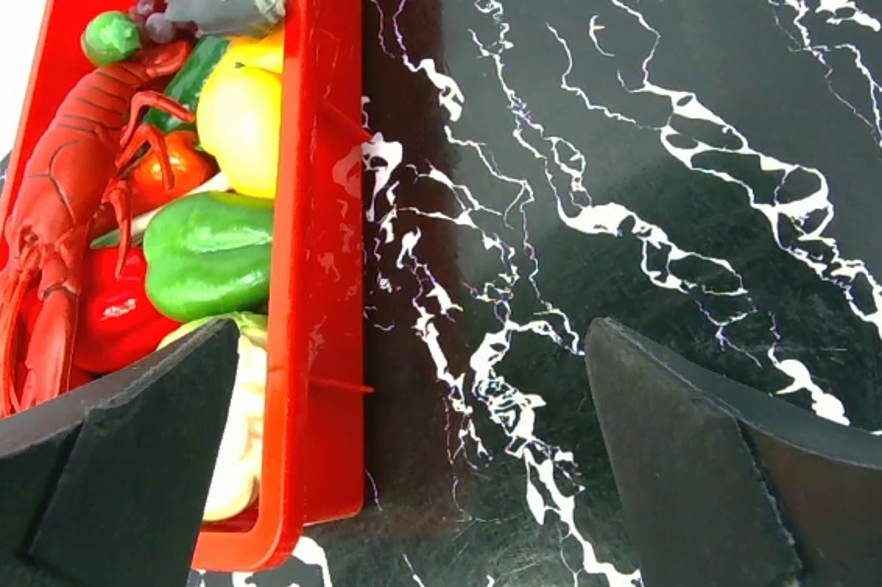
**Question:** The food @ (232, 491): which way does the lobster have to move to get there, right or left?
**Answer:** right

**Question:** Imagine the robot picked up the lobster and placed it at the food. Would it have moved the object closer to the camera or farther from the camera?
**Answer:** closer

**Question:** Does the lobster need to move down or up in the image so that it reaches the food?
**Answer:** down

